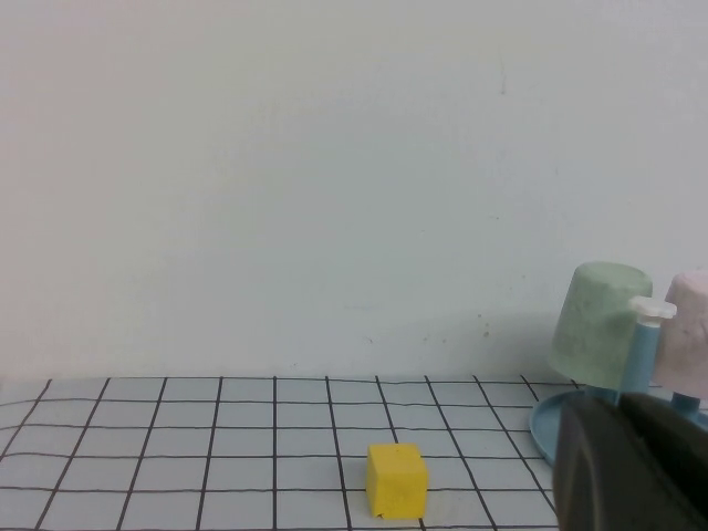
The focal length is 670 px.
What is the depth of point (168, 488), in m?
0.466
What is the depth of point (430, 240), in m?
0.612
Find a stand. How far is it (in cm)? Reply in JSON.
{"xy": [549, 422], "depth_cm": 58.7}
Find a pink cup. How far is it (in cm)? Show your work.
Location: (687, 332)
Edge pixels: (682, 273), (682, 392)
Apparent size = 392 - 273 = 119 px
True size ≈ 8.8 cm
Depth = focal length · true size / apparent size = 670 · 8.8 / 119 = 49.5 cm
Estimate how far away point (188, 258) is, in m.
0.590
